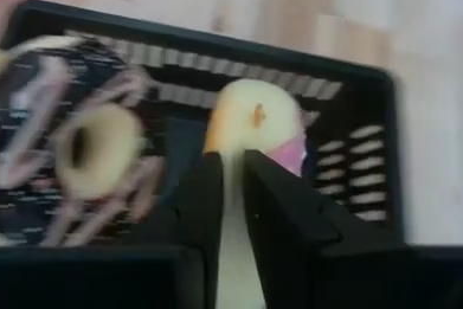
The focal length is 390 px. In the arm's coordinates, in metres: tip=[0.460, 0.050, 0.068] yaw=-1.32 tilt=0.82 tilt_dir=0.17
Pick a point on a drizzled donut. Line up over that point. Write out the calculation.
Drizzled donut: pixel (74, 149)
Going straight down, the gripper lands at: (209, 215)
Gap right in the picture ≈ -0.051 m
Gap up in the picture ≈ 0.010 m
Picture right, in the arm's axes = (cos(yaw), sin(yaw)) = (cos(-1.32), sin(-1.32)) = (0.248, -0.969)
Picture up, in the arm's axes = (-sin(yaw), cos(yaw)) = (0.969, 0.248)
Move = gap right × picture right + gap up × picture up = -0.051 × (0.248, -0.969) + 0.010 × (0.969, 0.248) = (-0.003, 0.052) m
Target = tip + move = (0.460, 0.050) + (-0.003, 0.052) = (0.457, 0.102) m
Distance to move = √((-0.003)² + 0.052²) = 0.052 m
Lined up before the move (within 0.02 m)? 0.052 ≥ 0.02, so no
